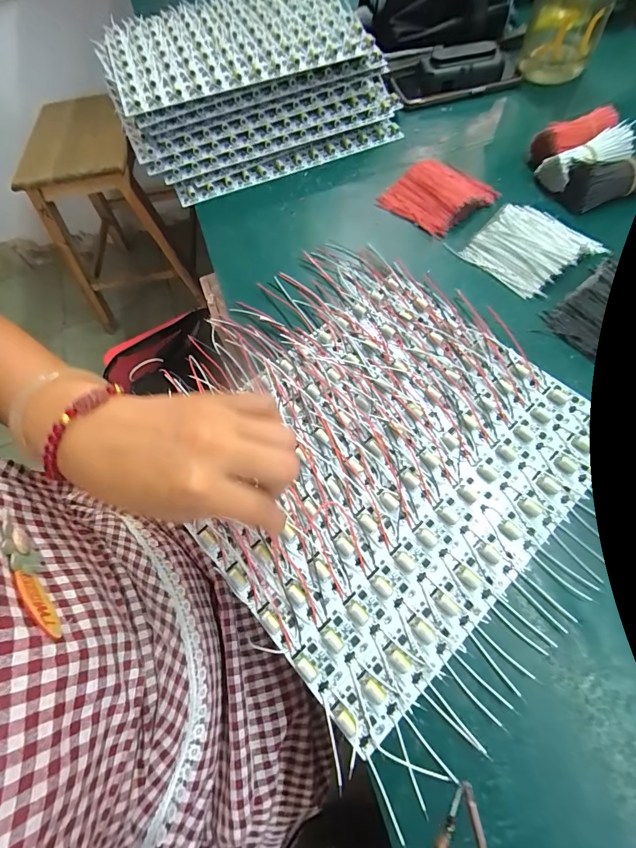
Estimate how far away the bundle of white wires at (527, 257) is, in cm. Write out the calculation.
Edge pixels: (445, 246), (607, 253)
Physical span ~ 15.8 cm
Span in pixels = sqrt((607 - 445)**2 + (253 - 246)**2) = 162 px
Focal length ~ 380 px
Distance = focal length * physical span / span in pixels = 380 * 15.8 / 162 = 37.1 cm
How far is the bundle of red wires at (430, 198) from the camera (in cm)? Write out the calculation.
Edge pixels: (377, 203), (498, 194)
Physical span ~ 13.3 cm
Span in pixels = sqrt((498 - 377)**2 + (203 - 194)**2) = 121 px
Distance = focal length * physical span / span in pixels = 380 * 13.3 / 121 = 41.8 cm
